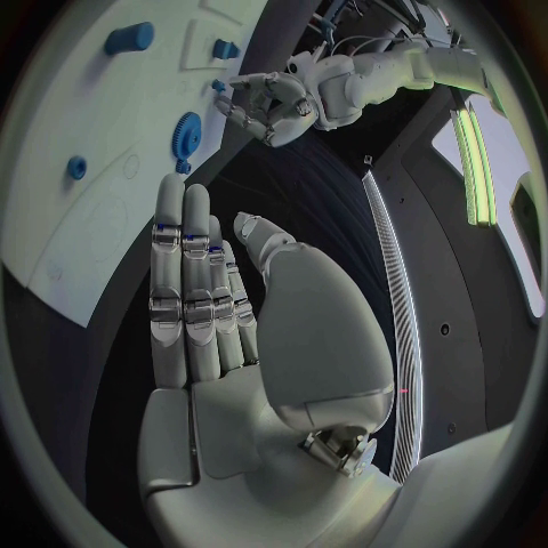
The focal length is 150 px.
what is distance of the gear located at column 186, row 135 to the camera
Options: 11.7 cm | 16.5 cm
16.5 cm
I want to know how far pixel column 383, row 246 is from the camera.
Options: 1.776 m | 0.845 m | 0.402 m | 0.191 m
1.776 m
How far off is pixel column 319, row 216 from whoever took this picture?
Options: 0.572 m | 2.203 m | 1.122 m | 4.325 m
1.122 m
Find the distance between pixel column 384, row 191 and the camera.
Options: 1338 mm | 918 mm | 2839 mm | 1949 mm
1949 mm
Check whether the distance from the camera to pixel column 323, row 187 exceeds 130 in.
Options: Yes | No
No
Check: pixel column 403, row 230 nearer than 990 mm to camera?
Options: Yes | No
No
